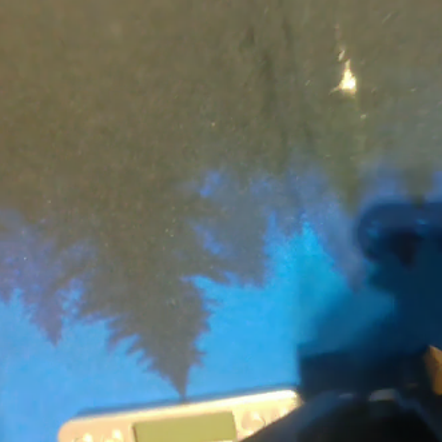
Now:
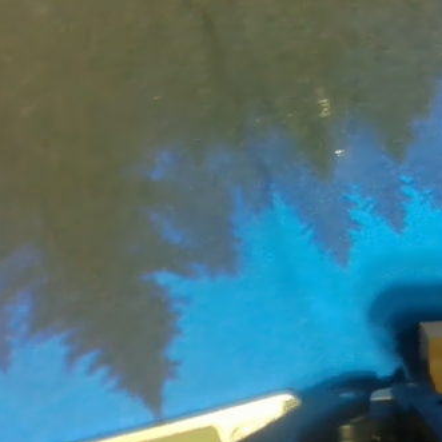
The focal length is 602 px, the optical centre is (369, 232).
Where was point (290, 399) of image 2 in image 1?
[294, 398]
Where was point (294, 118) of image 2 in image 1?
[330, 158]
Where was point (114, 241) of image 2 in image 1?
[161, 244]
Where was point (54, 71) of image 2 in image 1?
[123, 90]
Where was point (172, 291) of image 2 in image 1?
[206, 293]
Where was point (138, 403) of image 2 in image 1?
[166, 383]
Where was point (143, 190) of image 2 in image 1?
[191, 204]
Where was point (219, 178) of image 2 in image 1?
[258, 202]
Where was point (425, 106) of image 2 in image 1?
out of view
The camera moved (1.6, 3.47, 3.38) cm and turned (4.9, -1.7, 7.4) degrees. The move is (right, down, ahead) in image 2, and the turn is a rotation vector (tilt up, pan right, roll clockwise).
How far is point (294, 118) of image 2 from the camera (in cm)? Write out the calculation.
Match in image 1: (330, 158)
Lens distortion: small
Corrected for the turn = (330, 158) rotated by (-4.9, 1.7, -7.4) degrees = (342, 214)
Shift in y = 214 − 118 = 96 px
Pixels from centre = 214 − 232 = -18 px
Depth = (focal length × move down − pixels from centre × move ahead) ÷ shift = (602 × 3.47 − (-18) × 3.38) ÷ 96 = (2088.94 − (-60.84)) ÷ 96 = 2149.78 ÷ 96 = 22.4 cm
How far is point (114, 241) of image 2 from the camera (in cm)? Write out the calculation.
Match in image 1: (161, 244)
Lens distortion: small
Corrected for the turn = (161, 244) rotated by (-4.9, 1.7, -7.4) degrees = (186, 321)
Shift in y = 321 − 241 = 80 px
Pixels from centre = 321 − 232 = 89 px
Depth = (focal length × move down − pixels from centre × move ahead) ÷ shift = (602 × 3.47 − 89 × 3.38) ÷ 80 = (2088.94 − 300.82) ÷ 80 = 1788.12 ÷ 80 = 22.4 cm
